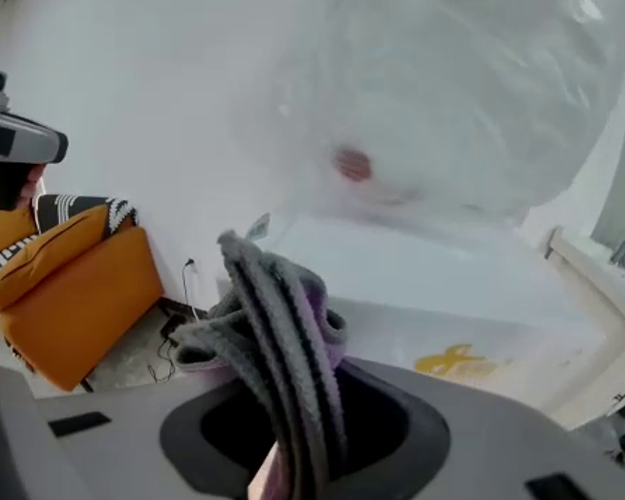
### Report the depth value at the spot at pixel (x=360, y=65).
about 40.4 cm

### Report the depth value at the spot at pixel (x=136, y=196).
about 69.8 cm

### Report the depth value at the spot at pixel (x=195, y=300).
about 89.5 cm

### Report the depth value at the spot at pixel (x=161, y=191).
about 66.8 cm

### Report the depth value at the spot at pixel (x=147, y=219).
about 73.7 cm

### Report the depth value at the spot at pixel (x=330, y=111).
about 47.4 cm

